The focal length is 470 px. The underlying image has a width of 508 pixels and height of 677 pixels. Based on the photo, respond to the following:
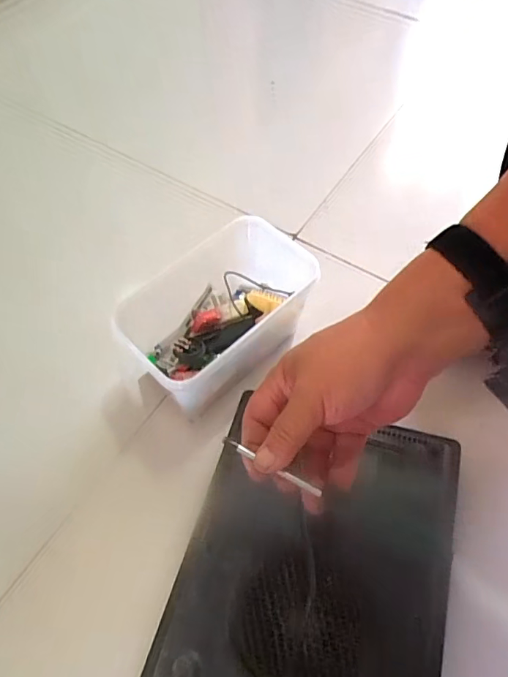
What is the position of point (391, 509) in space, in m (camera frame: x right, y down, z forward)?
(0.152, 0.189, 0.514)

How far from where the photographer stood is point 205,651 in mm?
450

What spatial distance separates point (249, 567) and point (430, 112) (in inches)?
53.57

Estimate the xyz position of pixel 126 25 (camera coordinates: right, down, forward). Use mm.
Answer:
(-387, -947, 1413)

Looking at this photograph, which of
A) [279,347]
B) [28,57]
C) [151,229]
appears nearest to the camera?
[279,347]

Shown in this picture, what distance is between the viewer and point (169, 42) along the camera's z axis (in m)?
1.504

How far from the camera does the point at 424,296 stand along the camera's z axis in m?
0.277

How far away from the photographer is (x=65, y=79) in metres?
1.380

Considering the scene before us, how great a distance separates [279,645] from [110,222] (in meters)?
0.900

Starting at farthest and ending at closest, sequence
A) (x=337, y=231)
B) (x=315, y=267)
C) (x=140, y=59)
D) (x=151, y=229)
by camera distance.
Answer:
(x=140, y=59) > (x=151, y=229) > (x=337, y=231) > (x=315, y=267)

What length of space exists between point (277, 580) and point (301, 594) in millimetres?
26

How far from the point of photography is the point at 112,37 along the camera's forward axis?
1.392 m

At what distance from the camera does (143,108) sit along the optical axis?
5.006 ft

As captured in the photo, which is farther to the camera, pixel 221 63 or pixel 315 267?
pixel 221 63

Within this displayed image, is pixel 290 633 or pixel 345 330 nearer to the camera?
pixel 345 330

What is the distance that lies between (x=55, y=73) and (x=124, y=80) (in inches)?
8.28

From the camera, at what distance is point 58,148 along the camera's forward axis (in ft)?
3.079

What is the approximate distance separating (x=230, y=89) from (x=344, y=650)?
1749mm

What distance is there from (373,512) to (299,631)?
5.58 inches

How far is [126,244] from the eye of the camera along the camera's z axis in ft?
3.584

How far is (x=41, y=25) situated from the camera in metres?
1.259

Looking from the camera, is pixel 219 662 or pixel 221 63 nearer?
pixel 219 662

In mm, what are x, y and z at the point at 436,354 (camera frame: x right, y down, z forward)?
(113, 10, 288)
